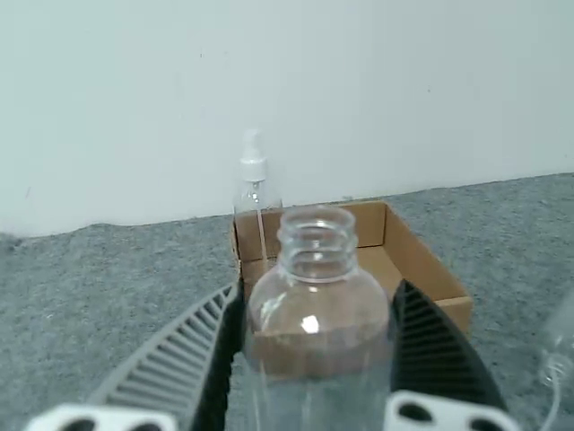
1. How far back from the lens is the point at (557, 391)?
29.6 cm
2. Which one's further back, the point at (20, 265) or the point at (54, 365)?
the point at (20, 265)
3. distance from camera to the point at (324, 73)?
50.5 cm
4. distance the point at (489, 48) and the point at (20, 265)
62.1 cm
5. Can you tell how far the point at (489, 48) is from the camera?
51.7 cm
